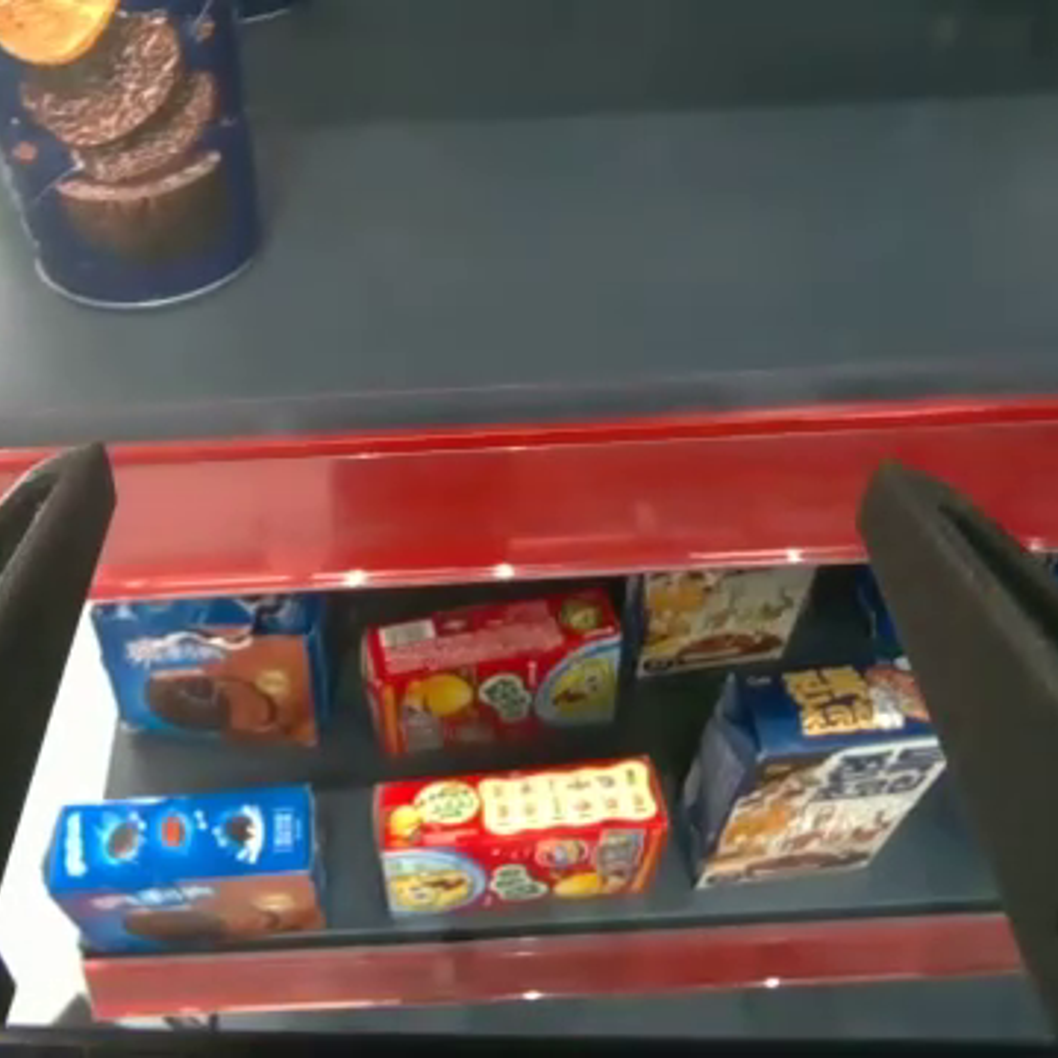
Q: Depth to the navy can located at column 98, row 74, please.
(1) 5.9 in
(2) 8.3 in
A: 2
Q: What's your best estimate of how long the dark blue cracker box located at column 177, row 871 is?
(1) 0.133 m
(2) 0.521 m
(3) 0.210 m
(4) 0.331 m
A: 1
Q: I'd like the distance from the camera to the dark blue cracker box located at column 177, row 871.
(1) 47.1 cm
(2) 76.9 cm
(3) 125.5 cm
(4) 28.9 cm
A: 1
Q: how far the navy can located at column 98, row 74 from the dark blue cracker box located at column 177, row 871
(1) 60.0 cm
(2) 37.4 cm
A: 2
